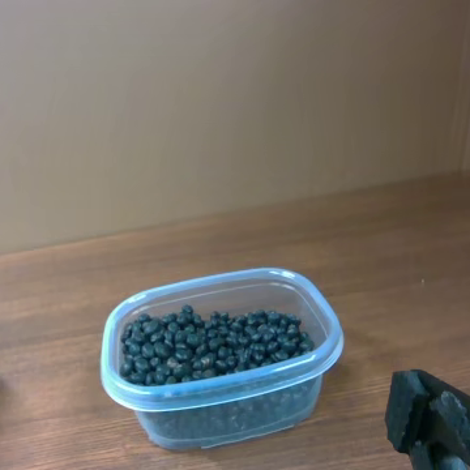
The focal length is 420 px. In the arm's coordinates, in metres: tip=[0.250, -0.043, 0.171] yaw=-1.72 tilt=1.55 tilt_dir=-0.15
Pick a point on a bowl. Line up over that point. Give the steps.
Bowl: at (205, 413)
Where the gripper would land: below the picture
Offset right in the picture: about -0.013 m
Offset up in the picture: about 0.116 m
Picture right, in the arm's axes = (cos(yaw), sin(yaw)) = (cos(-1.72), sin(-1.72)) = (-0.149, -0.989)
Picture up, in the arm's axes = (-sin(yaw), cos(yaw)) = (0.989, -0.149)
Move = offset right * picture right + offset up * picture up = -0.013 * (-0.149, -0.989) + 0.116 * (0.989, -0.149) = (0.117, -0.004) m
New position = tip + move = (0.250, -0.043) + (0.117, -0.004) = (0.367, -0.047) m
Distance to move = sqrt(0.117^2 + (-0.004)^2) = 0.117 m
Already lined up (within 0.02 m)? 0.117 >= 0.02, so no
